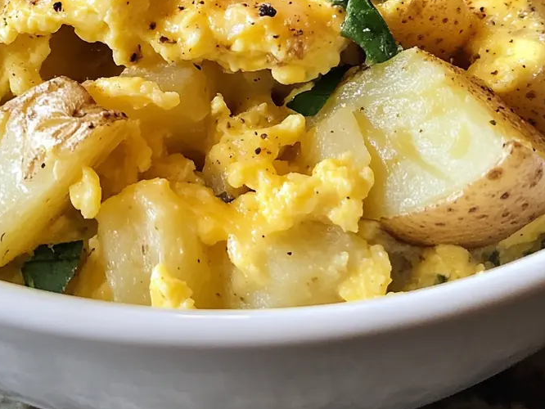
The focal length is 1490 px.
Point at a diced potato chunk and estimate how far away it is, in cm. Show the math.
Location: (448, 153)
Endpoints: (343, 83), (536, 216)
Span in the image = √((536 − 343)² + (216 − 83)²) = 234 px
Real span ≈ 4.0 cm
Distance from the camera = focal length × real span / span in the image = 1490 × 4.0 / 234 = 25.5 cm
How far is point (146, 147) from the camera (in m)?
0.263
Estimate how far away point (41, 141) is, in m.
0.252
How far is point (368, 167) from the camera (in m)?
0.255
